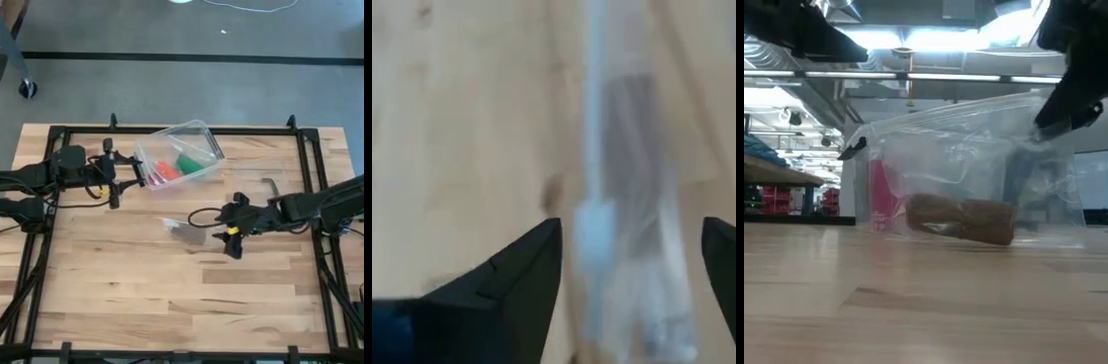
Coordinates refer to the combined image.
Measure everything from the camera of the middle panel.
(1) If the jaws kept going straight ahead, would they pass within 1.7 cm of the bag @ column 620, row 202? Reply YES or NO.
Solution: NO
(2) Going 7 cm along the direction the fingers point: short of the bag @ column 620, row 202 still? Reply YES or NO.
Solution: YES
